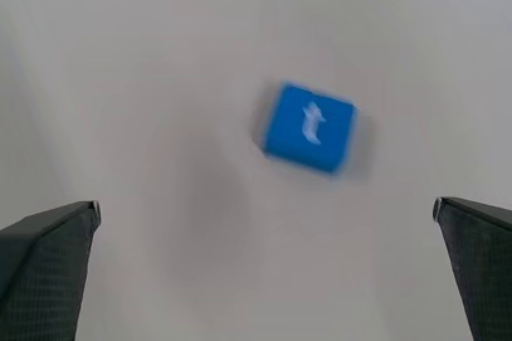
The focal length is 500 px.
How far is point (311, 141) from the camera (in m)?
0.194
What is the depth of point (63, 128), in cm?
19.7
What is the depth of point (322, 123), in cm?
19.8
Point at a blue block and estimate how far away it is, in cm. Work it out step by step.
Position in the image: (308, 132)
Endpoints: (273, 117), (349, 141)
Size in the image = √((349 − 273)² + (141 − 117)²) = 80 px
True size ≈ 3.1 cm
Depth = focal length × true size / size in the image = 500 × 3.1 / 80 = 19.4 cm
